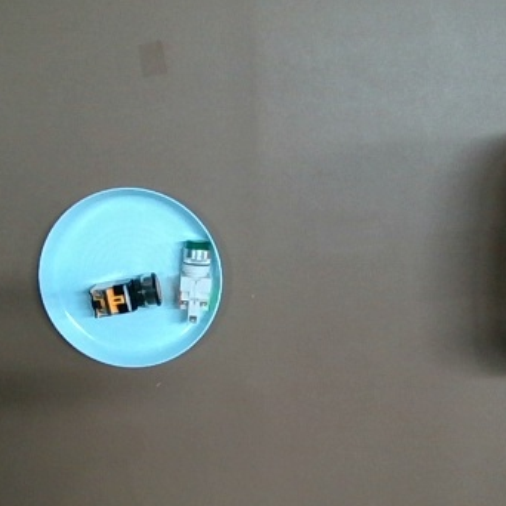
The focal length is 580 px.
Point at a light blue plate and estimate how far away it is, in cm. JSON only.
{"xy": [129, 231], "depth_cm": 58.0}
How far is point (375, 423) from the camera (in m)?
0.64
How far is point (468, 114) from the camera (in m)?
0.56
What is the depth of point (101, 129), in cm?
55.8
